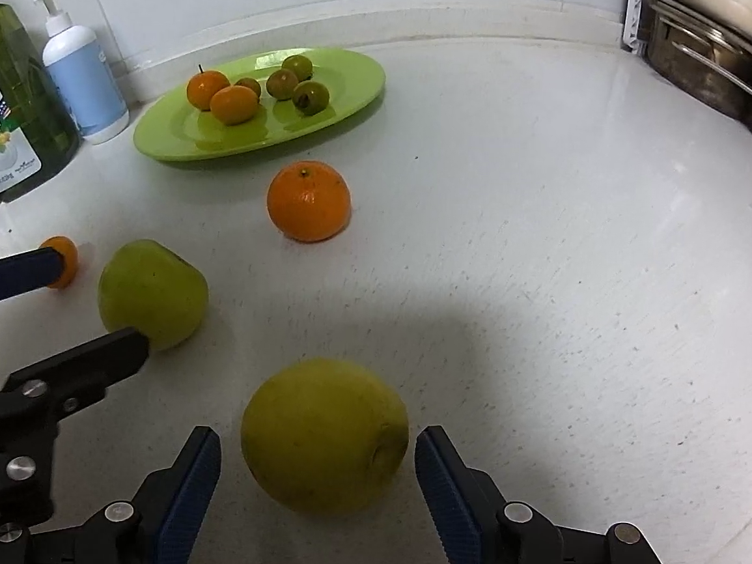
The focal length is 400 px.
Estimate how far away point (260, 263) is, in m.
0.21
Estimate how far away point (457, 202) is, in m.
0.21
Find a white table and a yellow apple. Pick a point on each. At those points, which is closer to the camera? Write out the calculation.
White table: at (573, 281), depth ~ 16.9 cm
Yellow apple: at (323, 436), depth ~ 10.4 cm
Depths: 10.4 < 16.9
Closer to the camera: yellow apple
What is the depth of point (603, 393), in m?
0.14
